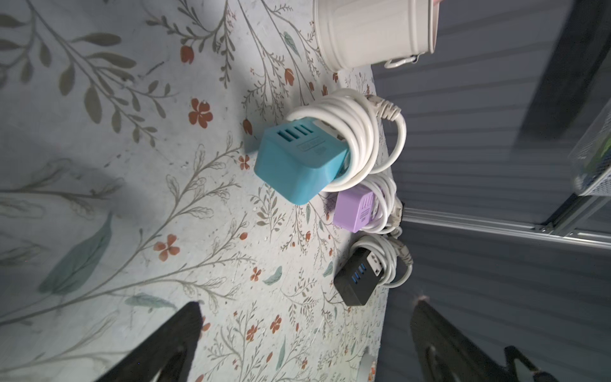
> What left/right and up/down correction puts the smooth teal power strip near (x=302, y=154) dead ahead of the jaws?
(A) left by 0.2 cm / up by 4.3 cm
(B) left by 0.2 cm / down by 4.3 cm
(A)
> Need to know: does aligning with the black power strip near (x=359, y=275) require a leftward move of the jaws?
(A) Yes
(B) No
(B)
> Please estimate the fingertips' distance from the purple power strip near (x=357, y=198).
(A) 17.7 cm
(B) 37.7 cm
(A)
